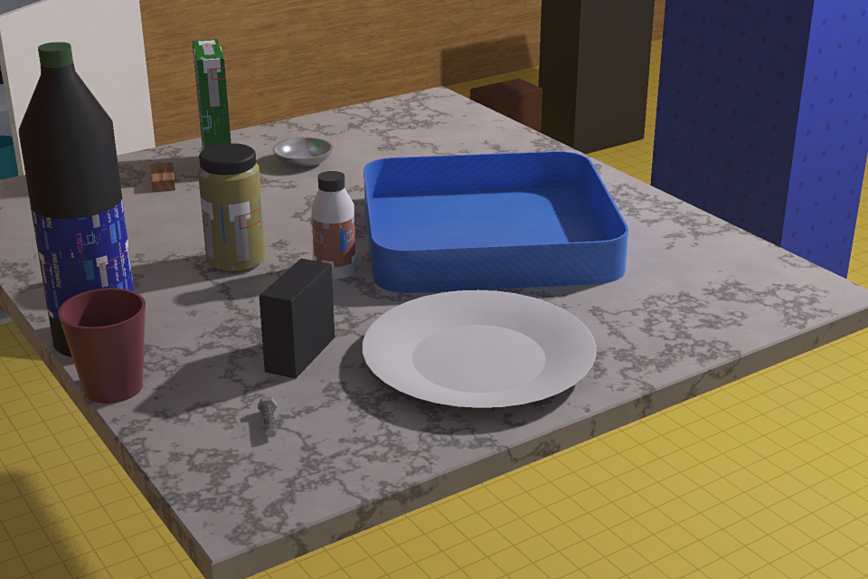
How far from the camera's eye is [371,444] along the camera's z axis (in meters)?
1.143

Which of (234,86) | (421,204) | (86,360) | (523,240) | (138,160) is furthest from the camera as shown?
(234,86)

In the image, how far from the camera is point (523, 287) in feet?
4.643

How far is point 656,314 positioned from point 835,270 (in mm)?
1562

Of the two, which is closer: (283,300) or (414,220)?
(283,300)

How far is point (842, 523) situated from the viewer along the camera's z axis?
2.257m

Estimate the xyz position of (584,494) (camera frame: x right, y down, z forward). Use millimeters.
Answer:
(279, 379, 2335)

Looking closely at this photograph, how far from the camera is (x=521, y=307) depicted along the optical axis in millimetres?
1344

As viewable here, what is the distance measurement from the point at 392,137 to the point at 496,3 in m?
2.718

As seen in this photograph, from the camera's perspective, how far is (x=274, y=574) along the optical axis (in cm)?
214.0

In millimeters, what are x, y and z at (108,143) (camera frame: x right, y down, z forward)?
(-311, -139, 1205)

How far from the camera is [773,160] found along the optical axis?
8.498 ft

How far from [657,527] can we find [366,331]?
3.718ft

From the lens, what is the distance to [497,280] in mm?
1408

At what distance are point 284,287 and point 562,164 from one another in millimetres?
549

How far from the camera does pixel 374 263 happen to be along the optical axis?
141.4 cm

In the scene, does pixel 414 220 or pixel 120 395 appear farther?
pixel 414 220
